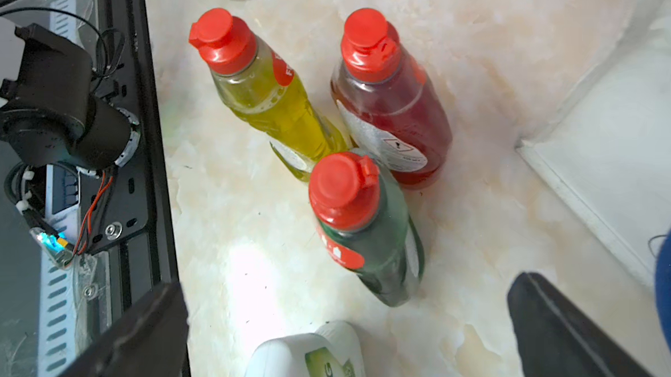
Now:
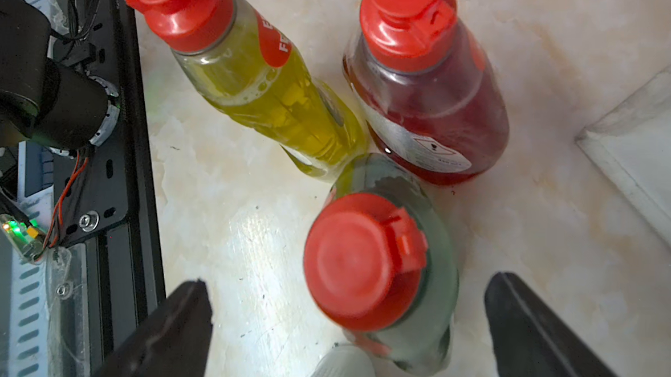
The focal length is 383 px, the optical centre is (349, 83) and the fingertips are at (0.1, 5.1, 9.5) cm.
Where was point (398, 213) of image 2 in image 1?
[363, 157]
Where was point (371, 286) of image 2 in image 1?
[348, 191]
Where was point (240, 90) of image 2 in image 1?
[258, 103]
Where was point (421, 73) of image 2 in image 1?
[380, 83]
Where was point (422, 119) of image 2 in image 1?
[384, 116]
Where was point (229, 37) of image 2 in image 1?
[253, 64]
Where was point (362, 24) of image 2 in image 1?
[343, 54]
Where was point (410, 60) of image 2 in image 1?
[372, 74]
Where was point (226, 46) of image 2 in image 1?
[251, 71]
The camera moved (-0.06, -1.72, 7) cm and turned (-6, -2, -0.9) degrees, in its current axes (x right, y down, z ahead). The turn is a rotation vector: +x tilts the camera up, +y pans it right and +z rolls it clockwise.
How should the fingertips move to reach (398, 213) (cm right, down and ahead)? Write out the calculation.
Match in image 1: (363, 157)
Lens distortion: small
With the camera's turn undone = (363, 157) rotated by (6, 2, 0.9) degrees = (375, 116)
Parallax in y = 116 - 213 = -97 px
Pixels from centre = 116 - 83 = 33 px
Depth = (focal length × move down - pixels from centre × move ahead) / parallax = (383 × (-1.72) - 33 × 7) / (-97) = (-658.76 - 231) / (-97) = -889.76 / (-97) = 9.2 cm
Right of the camera ≈ 1.2 cm
Down from the camera ≈ 2.9 cm
Offset = (right, down, depth) - fingertips = (1.2, 2.9, 9.2) - (0.1, 5.1, 9.5) = (1.1, -2.2, -0.3) cm
Between the fingers? no
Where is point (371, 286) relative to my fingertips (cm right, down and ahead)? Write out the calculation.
Match in image 1: (348, 191)
Lens distortion: small
With the camera's turn undone = (348, 191) rotated by (6, 2, 0.9) degrees = (360, 149)
Parallax in y = 149 - 286 = -137 px
Pixels from centre = 149 - 83 = 66 px
Depth = (focal length × move down - pixels from centre × move ahead) / parallax = (383 × (-1.72) - 66 × 7) / (-137) = (-658.76 - 462) / (-137) = -1120.76 / (-137) = 8.2 cm
Right of the camera ≈ 0.5 cm
Down from the camera ≈ 4.1 cm
Offset = (right, down, depth) - fingertips = (0.5, 4.1, 8.2) - (0.1, 5.1, 9.5) = (0.4, -1.0, -1.3) cm
Between the fingers? maybe
